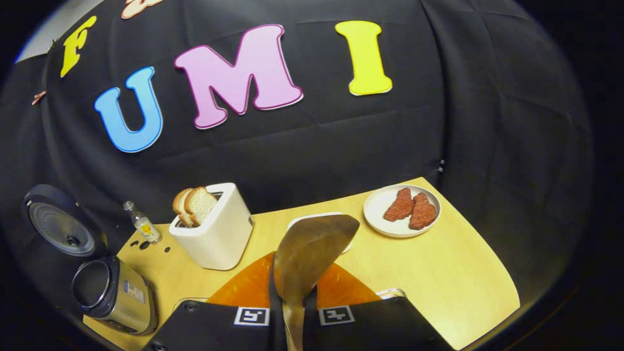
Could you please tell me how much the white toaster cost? I'm sorry, but the toaster's price can't be told from this photo.
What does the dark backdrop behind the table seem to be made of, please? It seems to be fabric.
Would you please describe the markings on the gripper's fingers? Each finger has a square black-and-white marker on it, rather like a small barcode.
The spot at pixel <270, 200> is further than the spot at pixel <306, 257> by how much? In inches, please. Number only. 25.1
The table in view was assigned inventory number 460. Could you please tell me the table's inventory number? The table's inventory number is 460.
